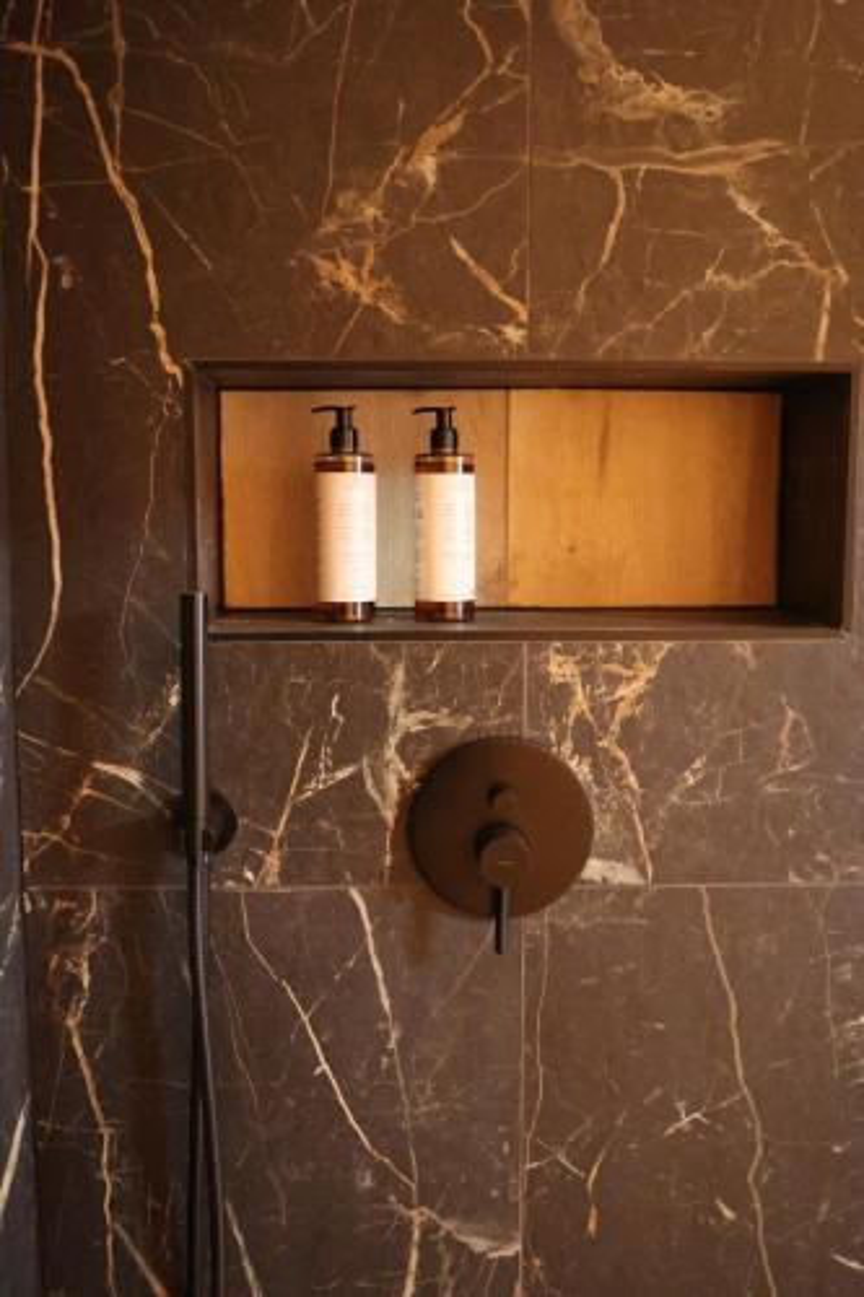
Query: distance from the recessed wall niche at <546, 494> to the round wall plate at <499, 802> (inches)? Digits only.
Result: 12.0
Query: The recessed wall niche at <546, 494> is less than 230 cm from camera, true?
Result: yes
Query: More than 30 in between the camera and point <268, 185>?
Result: yes
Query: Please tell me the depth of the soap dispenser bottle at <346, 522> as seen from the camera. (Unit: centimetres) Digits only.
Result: 125.5
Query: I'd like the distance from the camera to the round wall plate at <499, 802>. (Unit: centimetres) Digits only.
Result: 123.2
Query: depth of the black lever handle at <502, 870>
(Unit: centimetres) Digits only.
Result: 120.7
